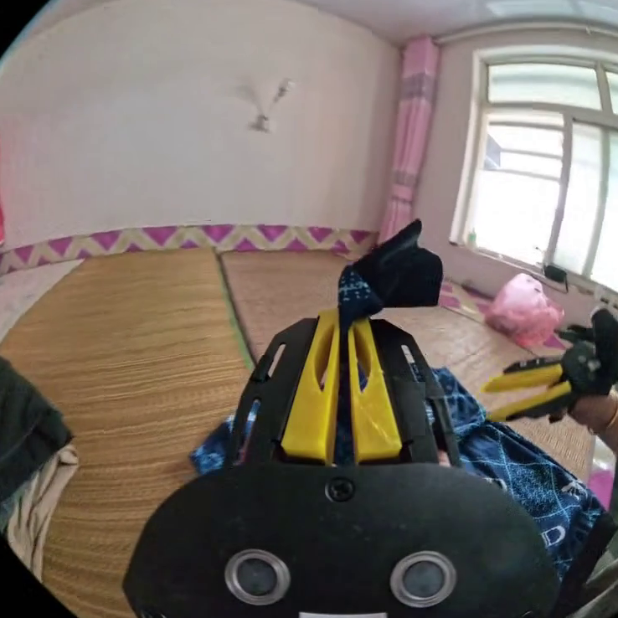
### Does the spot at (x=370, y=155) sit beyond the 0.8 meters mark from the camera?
Yes

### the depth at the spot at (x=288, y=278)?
1.13 meters

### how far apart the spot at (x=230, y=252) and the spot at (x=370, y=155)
1.33 meters

